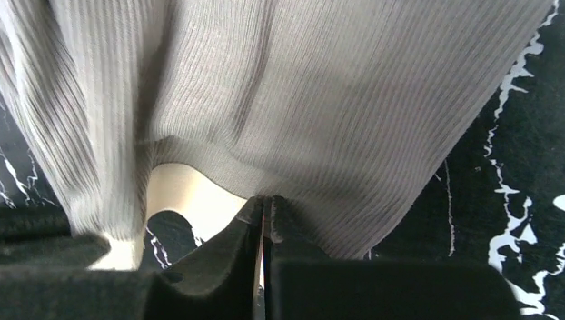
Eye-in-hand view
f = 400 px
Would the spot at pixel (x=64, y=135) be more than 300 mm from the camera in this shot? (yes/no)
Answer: No.
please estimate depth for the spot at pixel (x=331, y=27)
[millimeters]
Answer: 101
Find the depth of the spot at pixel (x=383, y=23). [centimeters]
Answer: 9.5
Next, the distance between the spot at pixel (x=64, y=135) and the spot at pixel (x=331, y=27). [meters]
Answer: 0.085
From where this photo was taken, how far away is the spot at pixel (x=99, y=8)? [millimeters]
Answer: 111
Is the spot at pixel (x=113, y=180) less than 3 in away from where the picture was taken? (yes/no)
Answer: No.
